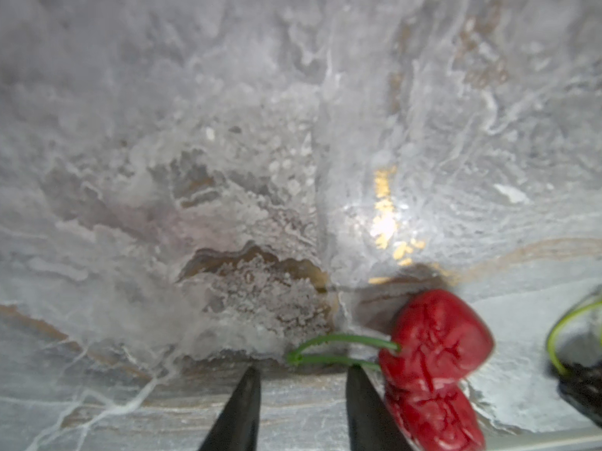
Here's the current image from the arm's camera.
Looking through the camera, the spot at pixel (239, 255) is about 0.074 meters away.
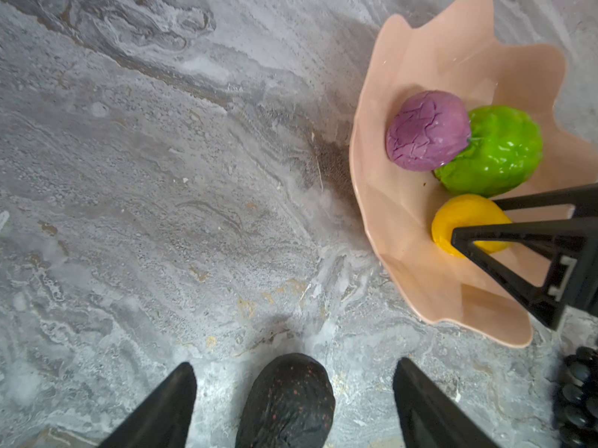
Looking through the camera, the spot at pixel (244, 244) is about 0.197 meters away.
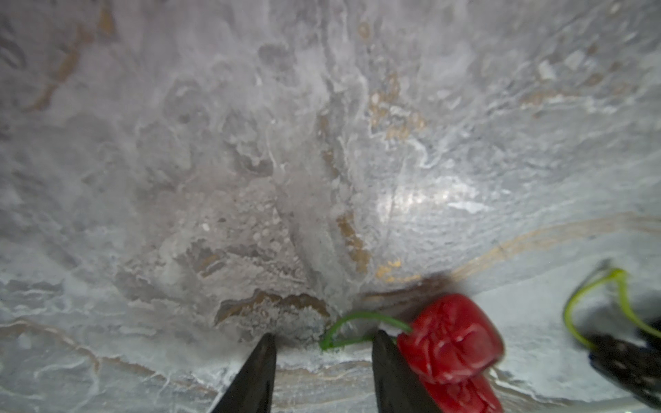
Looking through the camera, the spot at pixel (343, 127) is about 0.065 meters away.
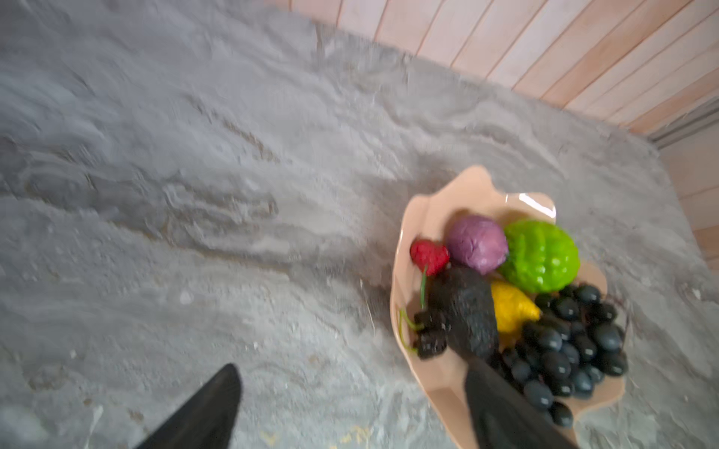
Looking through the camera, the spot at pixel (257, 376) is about 0.212 meters away.
